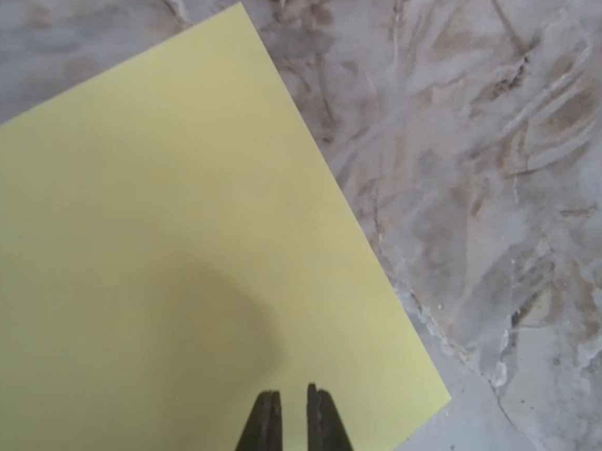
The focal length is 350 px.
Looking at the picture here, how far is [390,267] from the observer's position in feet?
0.399

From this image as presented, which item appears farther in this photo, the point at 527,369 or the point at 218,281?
the point at 527,369

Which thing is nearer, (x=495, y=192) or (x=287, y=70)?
(x=287, y=70)

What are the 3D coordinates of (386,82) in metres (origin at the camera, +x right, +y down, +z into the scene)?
(0.029, -0.046, 0.117)

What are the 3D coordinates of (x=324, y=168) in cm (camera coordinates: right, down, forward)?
(0.8, -1.7, 11.4)

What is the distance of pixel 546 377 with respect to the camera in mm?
140

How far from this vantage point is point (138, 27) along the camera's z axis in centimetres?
9.8

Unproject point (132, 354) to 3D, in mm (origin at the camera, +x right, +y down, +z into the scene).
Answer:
(-49, 35, 104)

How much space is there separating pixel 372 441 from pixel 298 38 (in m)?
0.128

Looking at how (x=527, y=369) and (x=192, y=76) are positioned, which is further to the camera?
(x=527, y=369)

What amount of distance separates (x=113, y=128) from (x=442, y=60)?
110 mm

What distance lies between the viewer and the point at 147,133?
0.331ft

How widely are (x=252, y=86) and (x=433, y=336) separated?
0.101 m

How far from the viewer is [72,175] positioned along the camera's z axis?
0.319 ft

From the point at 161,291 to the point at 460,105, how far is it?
11.6cm

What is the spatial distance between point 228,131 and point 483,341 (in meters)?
0.114

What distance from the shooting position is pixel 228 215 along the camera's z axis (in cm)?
10.8

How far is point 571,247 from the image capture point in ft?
0.457

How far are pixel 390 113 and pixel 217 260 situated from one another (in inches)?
2.87

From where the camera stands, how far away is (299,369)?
0.116 metres

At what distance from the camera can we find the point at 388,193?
120 millimetres
